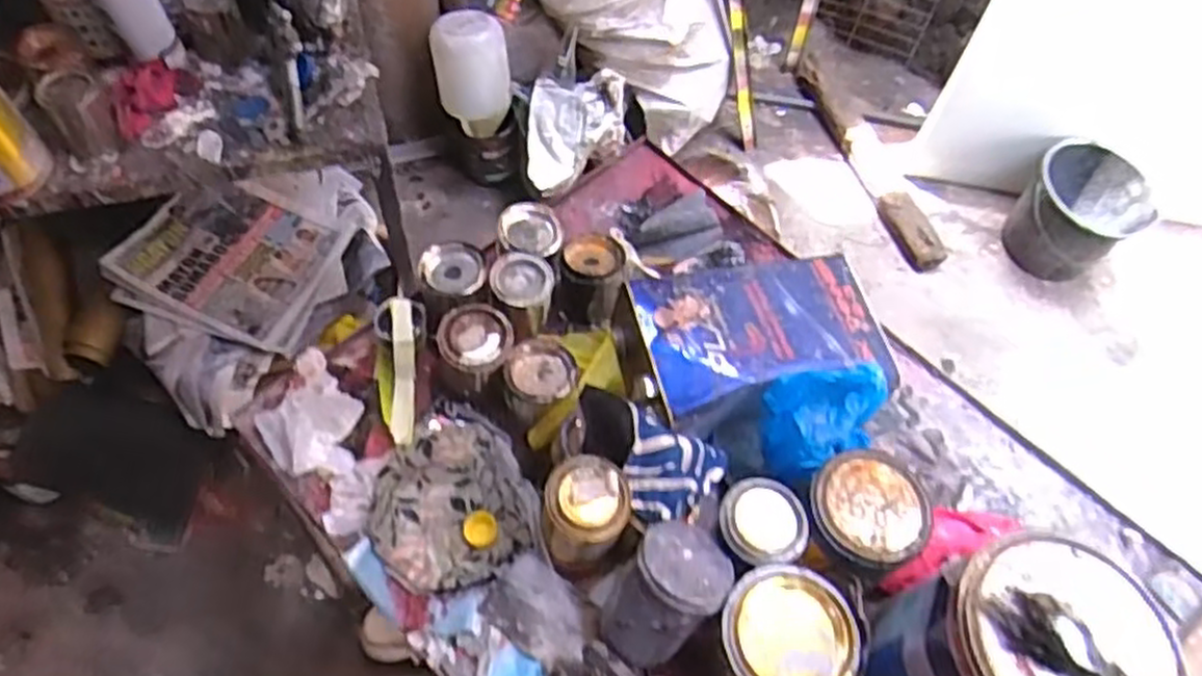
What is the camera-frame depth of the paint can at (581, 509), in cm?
70.9
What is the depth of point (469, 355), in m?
0.784
